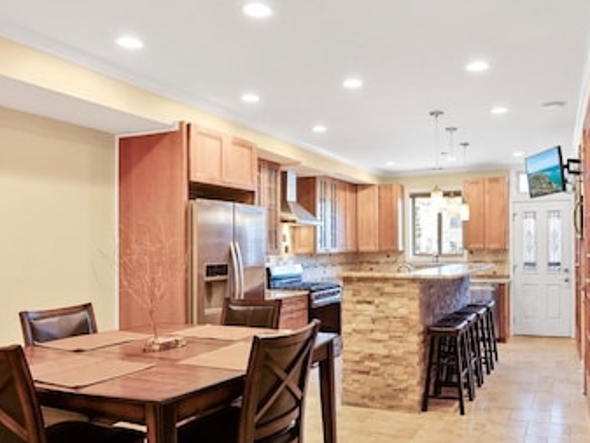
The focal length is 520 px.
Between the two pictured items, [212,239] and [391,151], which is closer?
[212,239]

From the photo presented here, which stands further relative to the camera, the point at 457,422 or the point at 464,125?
the point at 464,125

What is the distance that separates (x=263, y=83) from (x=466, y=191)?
4.51 m

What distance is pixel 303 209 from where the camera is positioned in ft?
22.9

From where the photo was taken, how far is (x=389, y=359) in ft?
13.6

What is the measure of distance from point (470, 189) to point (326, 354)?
5.76 metres

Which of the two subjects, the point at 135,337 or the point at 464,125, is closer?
the point at 135,337

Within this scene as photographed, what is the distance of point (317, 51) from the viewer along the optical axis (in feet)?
11.6

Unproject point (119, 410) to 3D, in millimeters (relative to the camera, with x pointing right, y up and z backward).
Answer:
(-572, -634, -1765)

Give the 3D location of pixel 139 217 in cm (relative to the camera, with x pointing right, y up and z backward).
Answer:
(-126, 1, -458)

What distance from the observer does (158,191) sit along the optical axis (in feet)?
14.8

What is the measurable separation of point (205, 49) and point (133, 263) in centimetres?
193

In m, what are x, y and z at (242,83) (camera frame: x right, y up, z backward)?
(-0.37, 1.05, -4.23)

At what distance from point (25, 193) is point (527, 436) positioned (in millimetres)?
3967

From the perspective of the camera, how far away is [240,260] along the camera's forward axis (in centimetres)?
478

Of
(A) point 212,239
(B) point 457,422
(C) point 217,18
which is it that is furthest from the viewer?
(A) point 212,239

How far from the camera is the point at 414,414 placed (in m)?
3.95

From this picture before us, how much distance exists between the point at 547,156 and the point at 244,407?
427cm

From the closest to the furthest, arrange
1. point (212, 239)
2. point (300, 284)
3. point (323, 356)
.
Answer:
1. point (323, 356)
2. point (212, 239)
3. point (300, 284)

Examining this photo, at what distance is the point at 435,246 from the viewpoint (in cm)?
809

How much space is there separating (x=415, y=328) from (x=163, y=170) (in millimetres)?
2439

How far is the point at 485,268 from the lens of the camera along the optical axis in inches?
247

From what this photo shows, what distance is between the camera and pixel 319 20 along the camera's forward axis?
3070 millimetres
